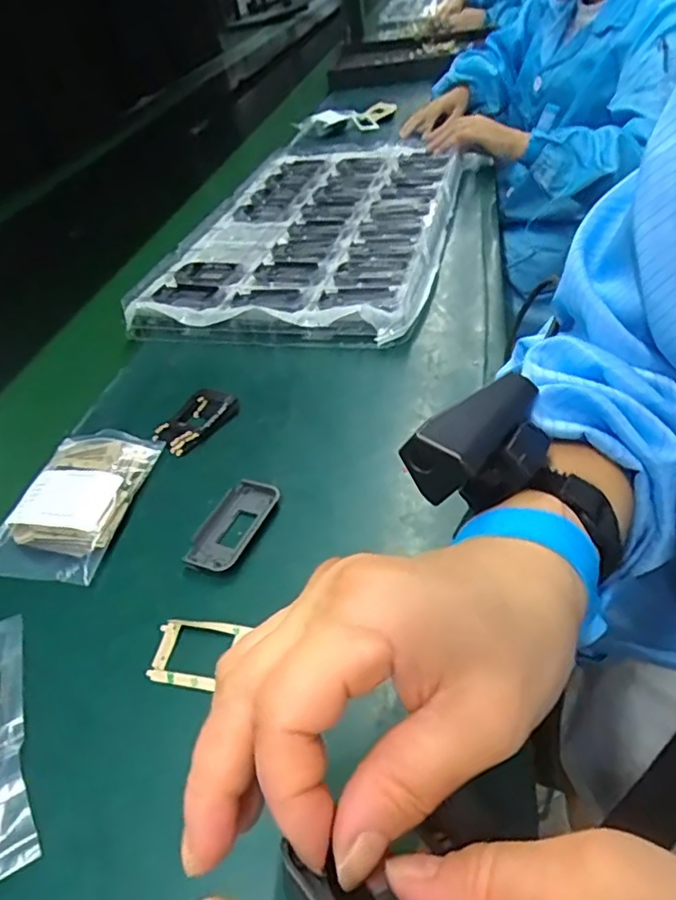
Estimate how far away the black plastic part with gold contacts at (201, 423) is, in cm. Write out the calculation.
Endpoints: (166, 449), (231, 395)
Physical span ≈ 7.1 cm
Span in pixels = √((231 - 166)² + (449 - 395)²) = 85 px
Focal length ≈ 590 px
Depth = focal length · physical span / span in pixels = 590 · 7.1 / 85 = 49.3 cm
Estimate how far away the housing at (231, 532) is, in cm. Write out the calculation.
Endpoints: (262, 482), (201, 570)
Physical span ≈ 7.1 cm
Span in pixels = √((262 - 201)² + (570 - 482)²) = 107 px
Depth = focal length · physical span / span in pixels = 590 · 7.1 / 107 = 39.1 cm
